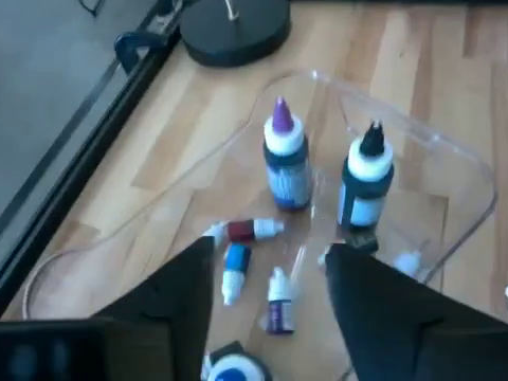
On the horizontal axis of the image, the purple cap at (284,123) is positioned relative to the gripper on the right.
best vertical move in the frame to get closer to the purple cap at (284,123): up
